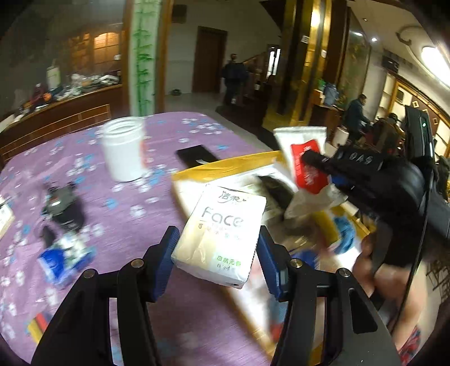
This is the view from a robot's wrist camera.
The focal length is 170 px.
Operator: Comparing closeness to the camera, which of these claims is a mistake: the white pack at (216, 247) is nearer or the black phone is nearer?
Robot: The black phone is nearer.
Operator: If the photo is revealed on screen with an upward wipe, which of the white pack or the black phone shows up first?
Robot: The white pack.
